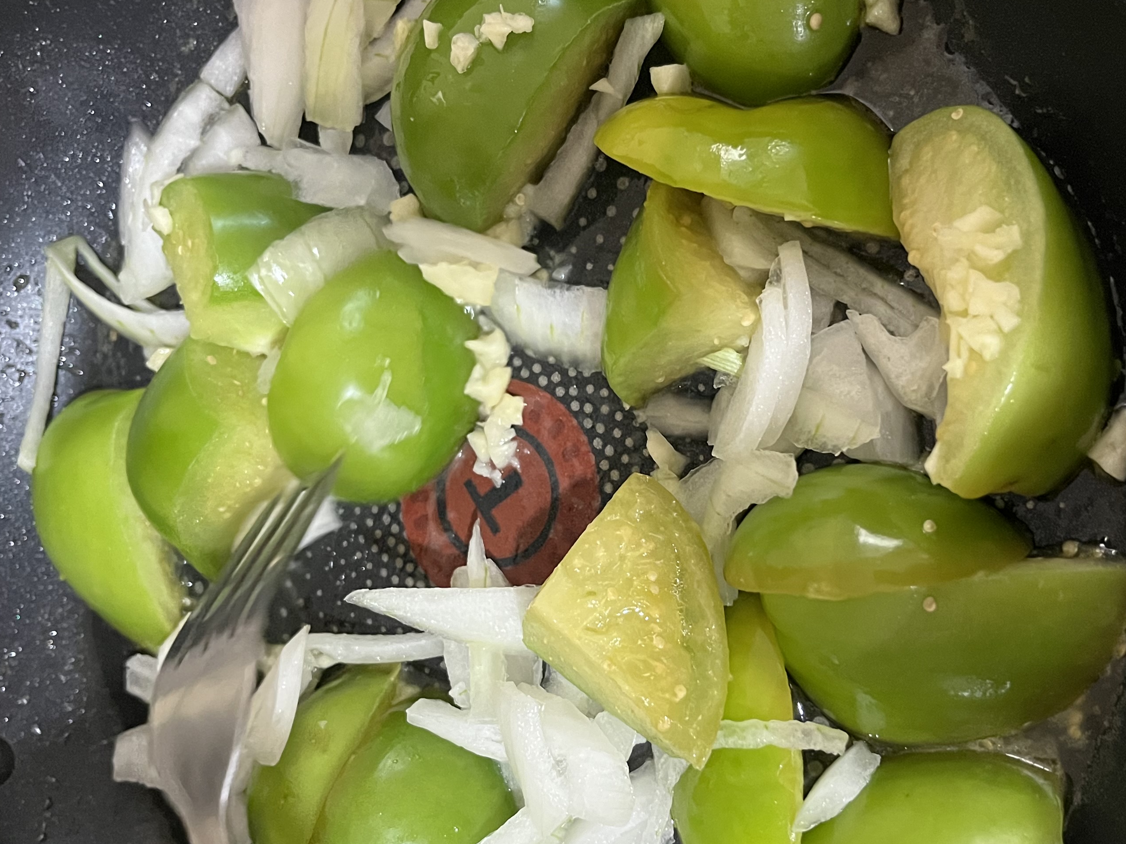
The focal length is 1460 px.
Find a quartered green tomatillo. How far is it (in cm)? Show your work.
Location: (1001, 305)
Endpoints: (963, 105), (1044, 489)
Size in the image = sqrt((1044 - 963)**2 + (489 - 105)**2) = 392 px
True size ~ 7.1 cm
Distance from the camera = focal length * true size / size in the image = 1460 * 7.1 / 392 = 26.4 cm
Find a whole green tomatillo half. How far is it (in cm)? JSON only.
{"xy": [957, 649], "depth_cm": 27.2}
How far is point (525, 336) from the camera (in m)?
0.334
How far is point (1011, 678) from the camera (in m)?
0.275
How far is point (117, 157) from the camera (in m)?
0.354
